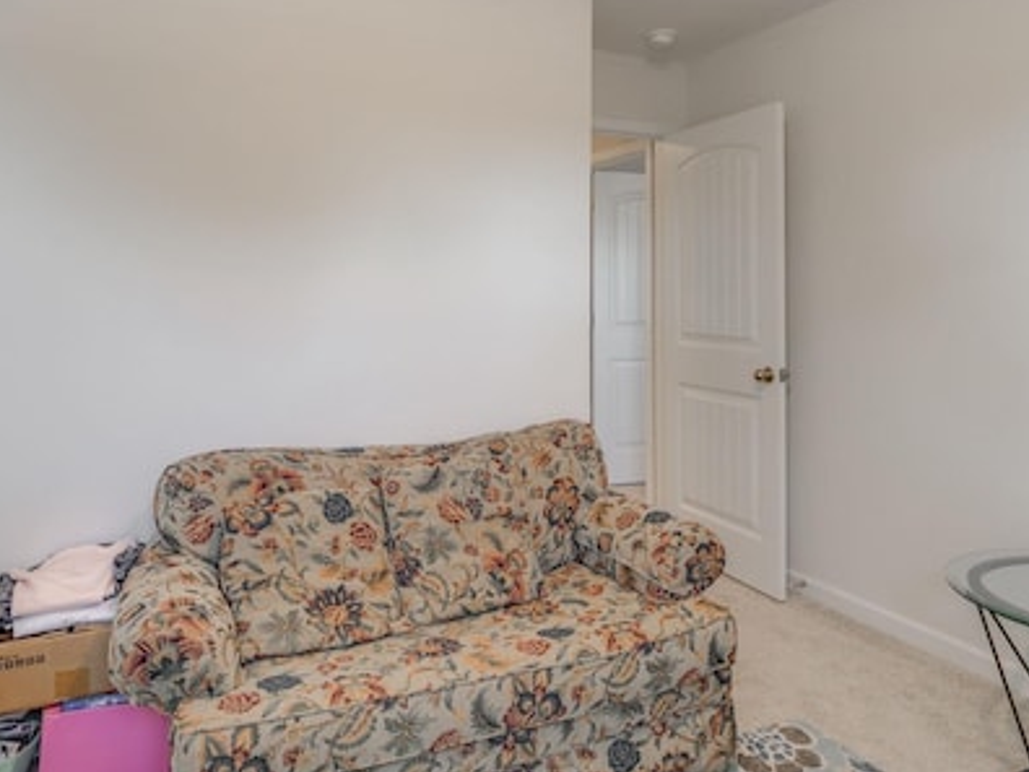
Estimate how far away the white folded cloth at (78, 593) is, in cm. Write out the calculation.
Endpoints: (14, 636), (134, 541)
True size ≈ 39.8 cm
Size in the image = √((134 - 14)² + (636 - 541)²) = 153 px
Focal length ≈ 790 px
Distance = focal length × true size / size in the image = 790 × 39.8 / 153 = 205.5 cm
